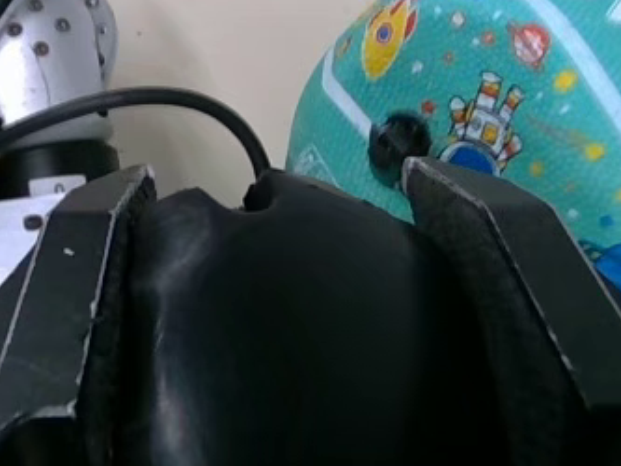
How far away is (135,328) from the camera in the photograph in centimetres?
7.1

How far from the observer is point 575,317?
6.7cm

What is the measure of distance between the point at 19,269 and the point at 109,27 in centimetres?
22.4

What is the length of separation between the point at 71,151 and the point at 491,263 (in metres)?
0.212

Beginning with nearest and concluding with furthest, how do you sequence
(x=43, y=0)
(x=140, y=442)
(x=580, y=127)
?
(x=140, y=442) → (x=580, y=127) → (x=43, y=0)

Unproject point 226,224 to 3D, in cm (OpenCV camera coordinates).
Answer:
(-0.9, -0.1, 7.9)

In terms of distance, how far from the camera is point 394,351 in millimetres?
74

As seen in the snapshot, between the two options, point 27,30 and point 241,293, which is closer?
point 241,293

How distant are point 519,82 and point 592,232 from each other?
0.151ft

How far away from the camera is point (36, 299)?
6.6 centimetres

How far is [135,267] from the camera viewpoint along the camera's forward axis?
0.253 feet

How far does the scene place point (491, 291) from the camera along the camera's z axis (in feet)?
0.247

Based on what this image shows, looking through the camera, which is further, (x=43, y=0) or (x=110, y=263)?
(x=43, y=0)

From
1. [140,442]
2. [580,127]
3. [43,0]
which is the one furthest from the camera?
[43,0]

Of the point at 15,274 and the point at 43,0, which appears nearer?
the point at 15,274

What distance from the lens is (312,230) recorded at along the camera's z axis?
8.1 centimetres

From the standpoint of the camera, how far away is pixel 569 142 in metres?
0.209

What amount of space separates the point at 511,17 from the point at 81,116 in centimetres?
14.1

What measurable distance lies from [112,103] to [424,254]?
0.173 meters

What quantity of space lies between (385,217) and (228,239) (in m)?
0.020

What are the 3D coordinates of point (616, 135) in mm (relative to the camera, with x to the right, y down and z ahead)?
(82, -27, 207)

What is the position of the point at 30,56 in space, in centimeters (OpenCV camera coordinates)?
(-10.3, -6.4, 25.0)

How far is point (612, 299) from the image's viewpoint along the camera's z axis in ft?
0.228
